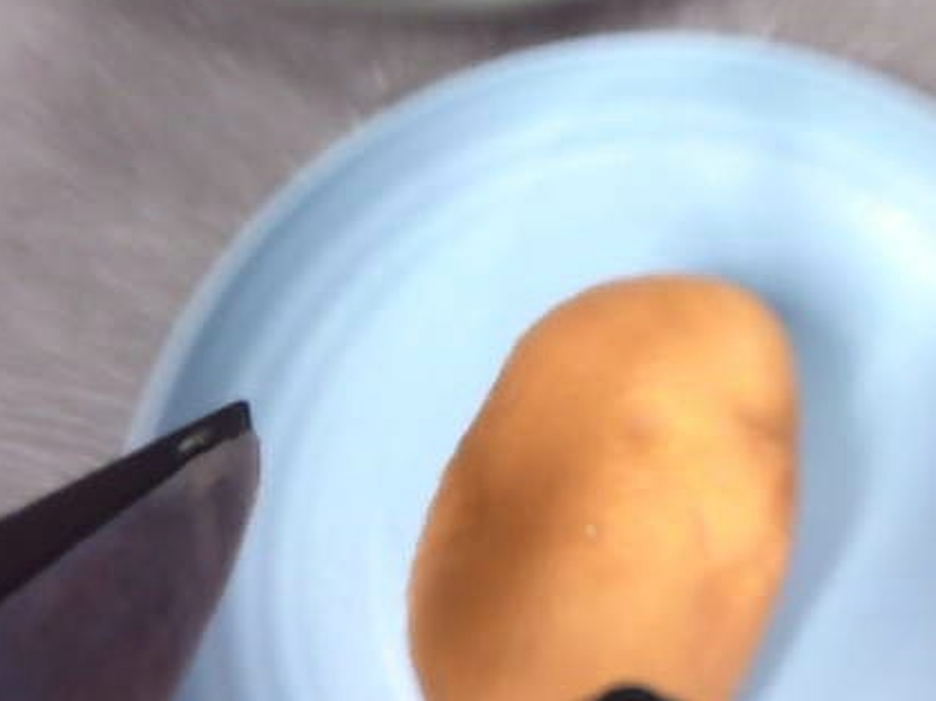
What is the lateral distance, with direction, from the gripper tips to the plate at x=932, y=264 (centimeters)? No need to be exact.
Close to 7 centimeters to the right.
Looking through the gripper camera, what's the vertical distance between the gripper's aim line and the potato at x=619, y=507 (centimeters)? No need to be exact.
Just 2 centimeters down.
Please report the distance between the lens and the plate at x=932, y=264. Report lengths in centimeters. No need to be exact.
21 centimeters from the camera.
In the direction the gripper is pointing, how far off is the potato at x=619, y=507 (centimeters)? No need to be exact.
1 centimeter ahead.
